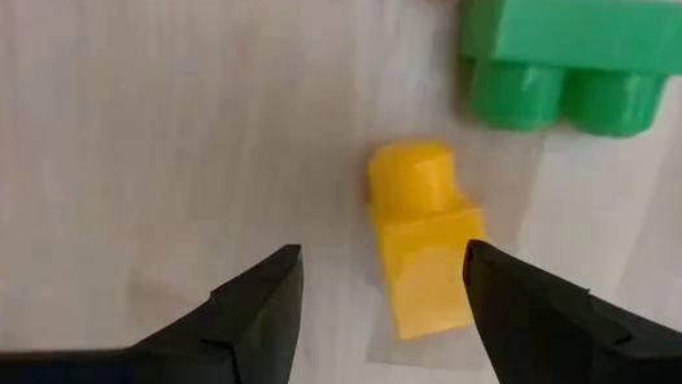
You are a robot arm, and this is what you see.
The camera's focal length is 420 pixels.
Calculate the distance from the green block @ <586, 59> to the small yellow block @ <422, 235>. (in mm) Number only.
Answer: 71
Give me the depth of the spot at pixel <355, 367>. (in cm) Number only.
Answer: 17.2
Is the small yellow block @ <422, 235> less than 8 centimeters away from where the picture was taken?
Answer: no
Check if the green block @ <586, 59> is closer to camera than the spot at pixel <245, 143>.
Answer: yes
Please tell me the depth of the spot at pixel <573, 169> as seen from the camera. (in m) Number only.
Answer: 0.158
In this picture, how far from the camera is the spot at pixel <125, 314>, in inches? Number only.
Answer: 6.3
